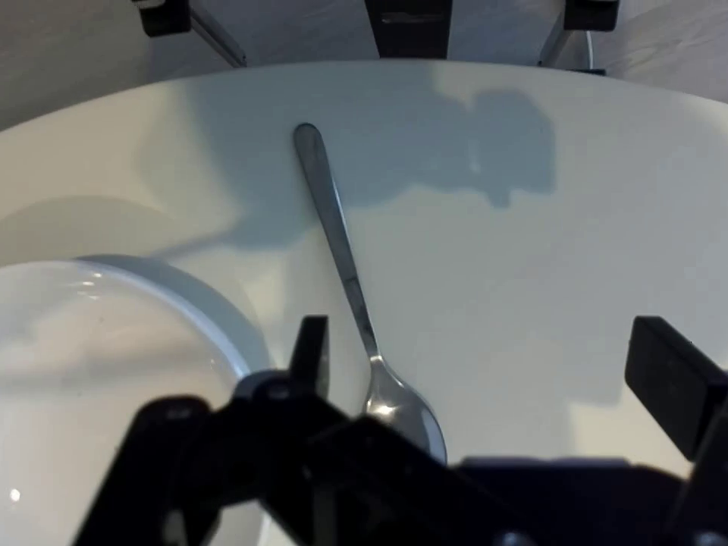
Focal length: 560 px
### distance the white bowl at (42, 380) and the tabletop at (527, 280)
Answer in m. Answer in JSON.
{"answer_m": 0.243}

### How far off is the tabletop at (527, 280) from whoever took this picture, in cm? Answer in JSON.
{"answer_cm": 26.6}

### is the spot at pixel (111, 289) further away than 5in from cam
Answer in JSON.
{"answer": true}

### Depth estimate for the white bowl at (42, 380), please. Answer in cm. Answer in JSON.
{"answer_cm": 27.8}

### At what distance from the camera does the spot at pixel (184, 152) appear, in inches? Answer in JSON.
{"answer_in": 10.8}

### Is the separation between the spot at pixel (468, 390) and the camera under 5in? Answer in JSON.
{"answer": false}

